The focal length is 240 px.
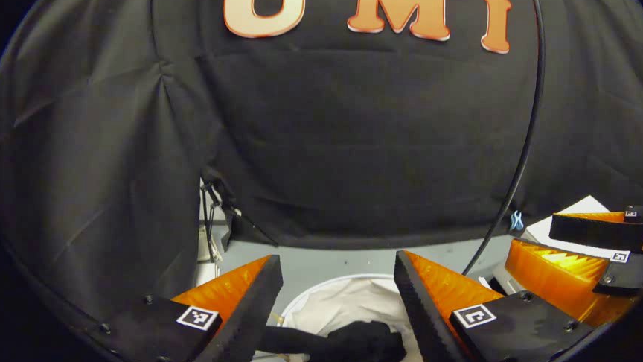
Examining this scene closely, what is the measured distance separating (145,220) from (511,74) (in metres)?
1.334

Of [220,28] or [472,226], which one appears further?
[472,226]

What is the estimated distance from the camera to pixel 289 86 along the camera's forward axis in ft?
2.168

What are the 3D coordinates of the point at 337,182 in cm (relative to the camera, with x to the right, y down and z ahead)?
(5.8, 0.9, 86.7)

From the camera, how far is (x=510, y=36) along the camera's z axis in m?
0.454

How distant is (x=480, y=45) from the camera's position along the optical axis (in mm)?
531

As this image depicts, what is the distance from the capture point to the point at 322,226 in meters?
1.020

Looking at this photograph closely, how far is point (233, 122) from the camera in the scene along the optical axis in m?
0.744

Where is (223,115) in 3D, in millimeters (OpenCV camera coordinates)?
(-341, -245, 743)

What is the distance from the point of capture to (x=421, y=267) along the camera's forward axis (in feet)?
0.476

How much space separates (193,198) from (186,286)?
16.13 inches

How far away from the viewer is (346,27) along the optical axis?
54.8 cm

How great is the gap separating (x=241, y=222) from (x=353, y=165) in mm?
553

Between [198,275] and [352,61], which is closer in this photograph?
[352,61]

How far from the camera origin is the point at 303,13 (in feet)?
1.721

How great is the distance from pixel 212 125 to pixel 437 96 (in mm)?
787

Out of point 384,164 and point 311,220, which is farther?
point 311,220
